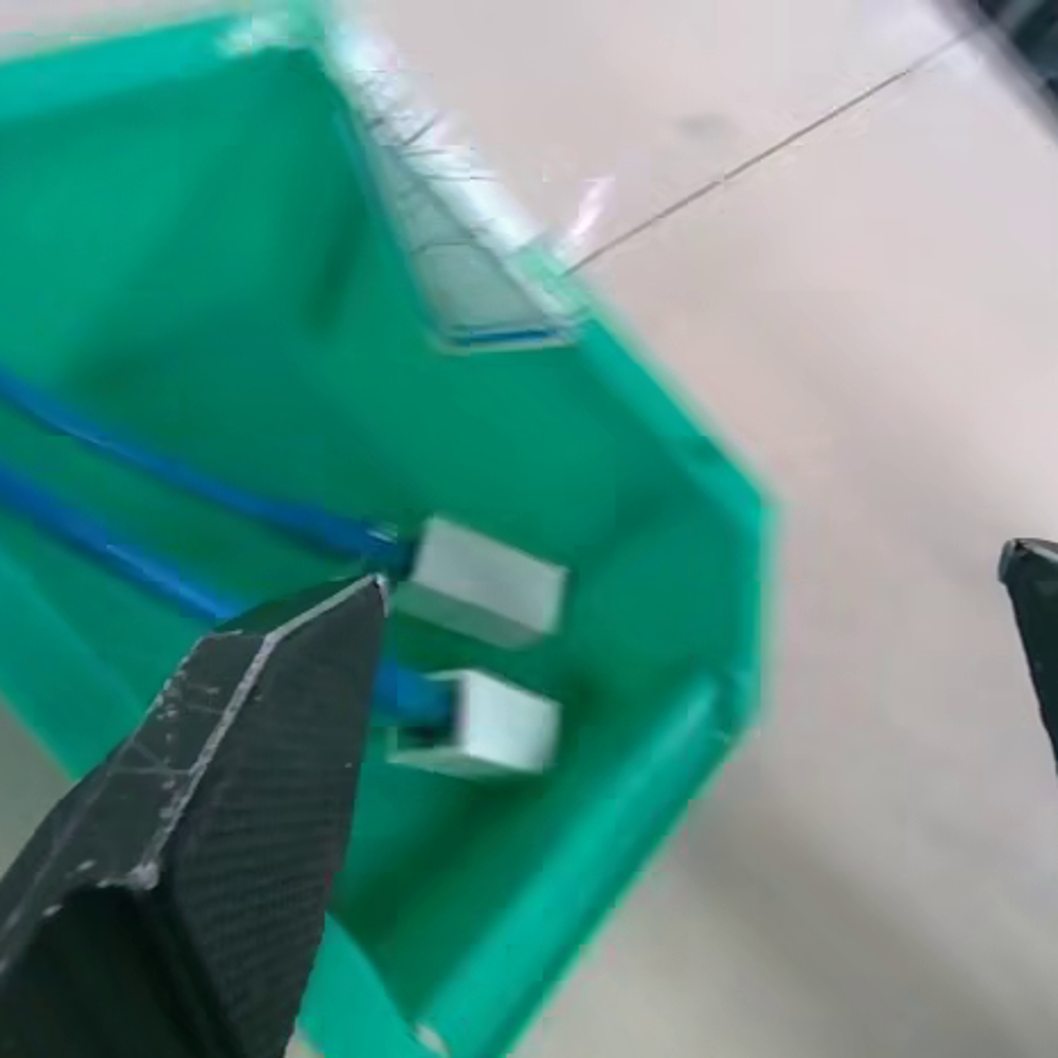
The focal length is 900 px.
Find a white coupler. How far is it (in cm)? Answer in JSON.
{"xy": [475, 723], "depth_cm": 18.7}
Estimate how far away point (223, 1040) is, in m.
0.06
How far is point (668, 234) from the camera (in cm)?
34.4
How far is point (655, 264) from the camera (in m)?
0.33
